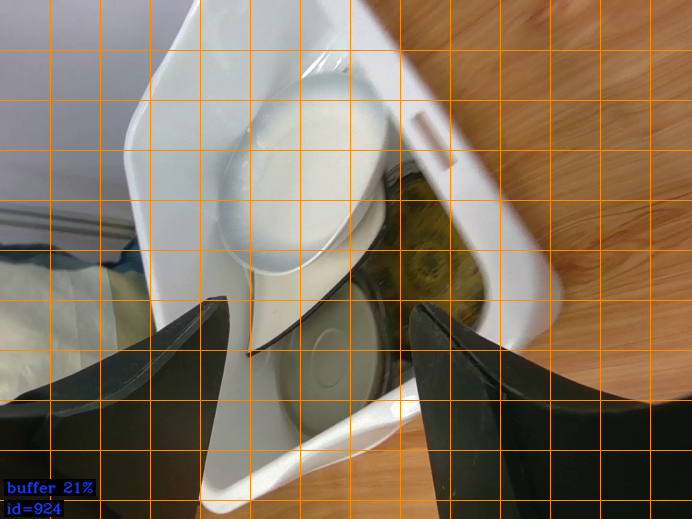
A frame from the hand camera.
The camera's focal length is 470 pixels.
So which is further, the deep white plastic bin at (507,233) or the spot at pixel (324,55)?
Between the deep white plastic bin at (507,233) and the spot at pixel (324,55), the one lying at greater depth is the spot at pixel (324,55).

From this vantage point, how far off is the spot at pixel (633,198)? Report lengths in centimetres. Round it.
The spot at pixel (633,198) has a depth from the camera of 30 centimeters.

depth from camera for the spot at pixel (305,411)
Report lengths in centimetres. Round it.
From the viewpoint of this photo, the spot at pixel (305,411) is 42 centimeters away.

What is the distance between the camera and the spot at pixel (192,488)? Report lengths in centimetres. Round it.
The depth of the spot at pixel (192,488) is 11 centimeters.

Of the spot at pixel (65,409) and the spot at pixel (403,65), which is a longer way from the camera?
Comparing how far the spot at pixel (65,409) and the spot at pixel (403,65) are from the camera, the farther is the spot at pixel (403,65).

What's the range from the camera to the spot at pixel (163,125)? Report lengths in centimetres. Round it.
The spot at pixel (163,125) sits 51 centimeters from the camera.

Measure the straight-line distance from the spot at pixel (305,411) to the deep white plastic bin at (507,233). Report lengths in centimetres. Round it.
The distance of the spot at pixel (305,411) from the deep white plastic bin at (507,233) is about 28 centimeters.

